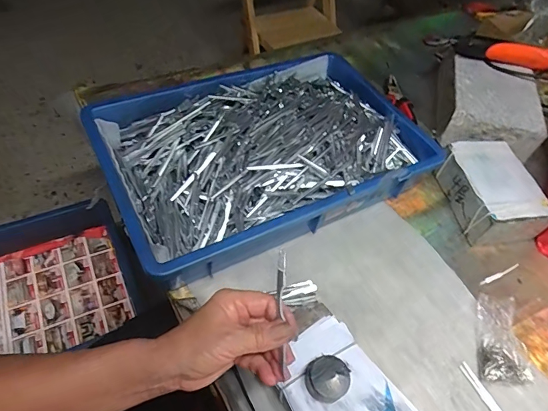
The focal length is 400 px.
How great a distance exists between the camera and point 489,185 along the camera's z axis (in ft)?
1.73

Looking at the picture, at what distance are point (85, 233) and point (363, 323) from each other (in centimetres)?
55.9

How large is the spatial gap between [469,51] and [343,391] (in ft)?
1.91

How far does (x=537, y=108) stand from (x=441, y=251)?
0.29m

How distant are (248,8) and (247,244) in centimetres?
94.3

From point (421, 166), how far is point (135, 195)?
368 millimetres

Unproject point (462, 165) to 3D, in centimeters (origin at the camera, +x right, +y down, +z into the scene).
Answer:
(26.2, -5.6, 55.0)

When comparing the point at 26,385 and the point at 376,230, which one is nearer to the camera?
the point at 26,385

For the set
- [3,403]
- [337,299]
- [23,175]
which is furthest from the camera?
[23,175]

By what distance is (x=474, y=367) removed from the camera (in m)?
0.44

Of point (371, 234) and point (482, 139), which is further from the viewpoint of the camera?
point (482, 139)

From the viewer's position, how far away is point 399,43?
810 mm

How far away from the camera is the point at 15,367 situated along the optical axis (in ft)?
0.98

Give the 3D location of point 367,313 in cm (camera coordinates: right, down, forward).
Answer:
(11.2, 12.8, 47.2)

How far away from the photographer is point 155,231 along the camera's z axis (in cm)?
46.2

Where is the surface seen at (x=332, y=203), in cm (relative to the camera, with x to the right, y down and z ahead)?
(7.0, -0.3, 47.2)

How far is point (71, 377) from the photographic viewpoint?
0.29 meters

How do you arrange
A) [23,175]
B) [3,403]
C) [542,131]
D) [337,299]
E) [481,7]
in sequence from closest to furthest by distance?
1. [3,403]
2. [337,299]
3. [542,131]
4. [481,7]
5. [23,175]

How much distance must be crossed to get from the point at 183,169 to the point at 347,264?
246 millimetres

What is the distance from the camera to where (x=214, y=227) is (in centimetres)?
49.0

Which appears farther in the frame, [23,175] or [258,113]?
[23,175]

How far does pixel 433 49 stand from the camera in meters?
0.81

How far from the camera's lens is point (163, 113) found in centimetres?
53.5
